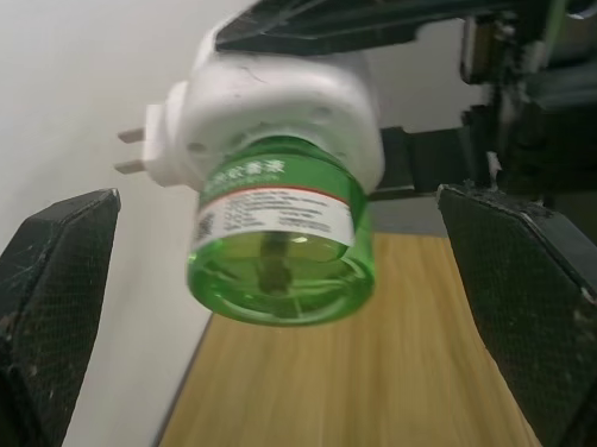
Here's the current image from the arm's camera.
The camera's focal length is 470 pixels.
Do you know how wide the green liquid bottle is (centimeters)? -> 3.9 centimeters
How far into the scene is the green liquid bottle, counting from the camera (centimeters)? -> 9.6 centimeters
